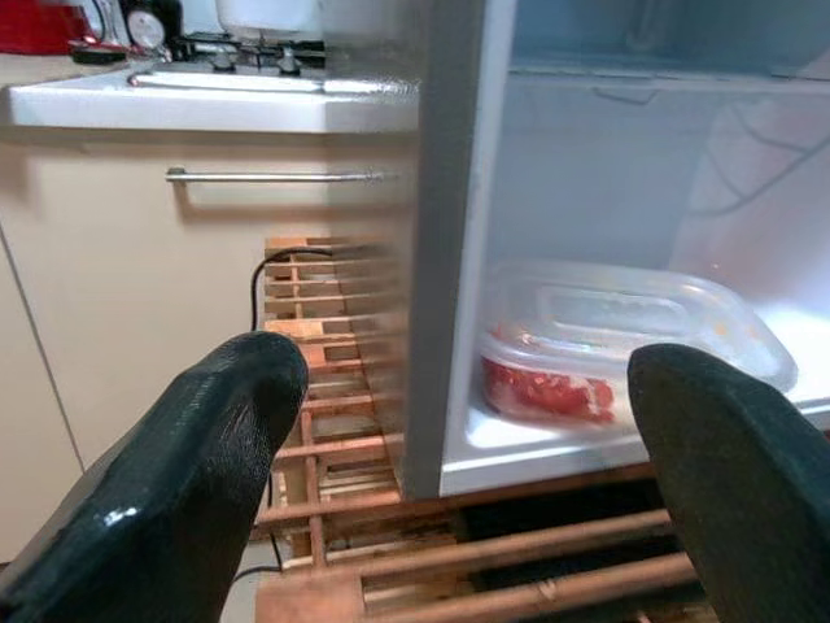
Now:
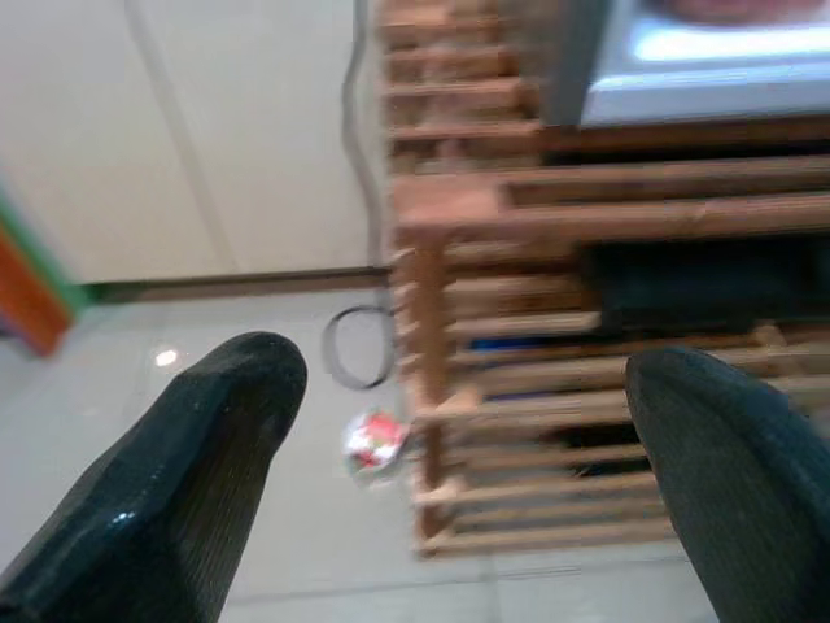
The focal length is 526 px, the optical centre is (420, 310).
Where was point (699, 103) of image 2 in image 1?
[538, 470]
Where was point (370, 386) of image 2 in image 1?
out of view
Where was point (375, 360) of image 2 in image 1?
out of view
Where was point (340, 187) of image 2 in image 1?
hidden
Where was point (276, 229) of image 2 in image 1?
hidden
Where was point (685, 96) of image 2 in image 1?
[525, 467]
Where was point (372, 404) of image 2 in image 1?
out of view
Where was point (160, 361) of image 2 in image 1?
out of view
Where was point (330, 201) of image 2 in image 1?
hidden
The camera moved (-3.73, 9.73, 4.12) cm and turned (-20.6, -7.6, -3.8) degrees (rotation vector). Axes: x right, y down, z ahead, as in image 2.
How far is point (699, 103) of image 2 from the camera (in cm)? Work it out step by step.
Same point in image 1: (538, 470)
Lens distortion: small
Without the rotation = (538, 470) rotated by (20.6, 7.6, 3.8) degrees = (603, 288)
Shift in y = 288 − 103 = 185 px
Pixels from centre = 288 − 310 = -22 px
Depth = (focal length × move down − pixels from centre × move ahead) / shift = (526 × 9.73 − (-22) × 4.12) / 185 = (5117.98 − (-90.64)) / 185 = 5208.62 / 185 = 28.2 cm
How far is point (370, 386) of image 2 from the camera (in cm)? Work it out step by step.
Same point in image 1: out of view, so can't triangulate
Depth by eye ≈ 91.0 cm
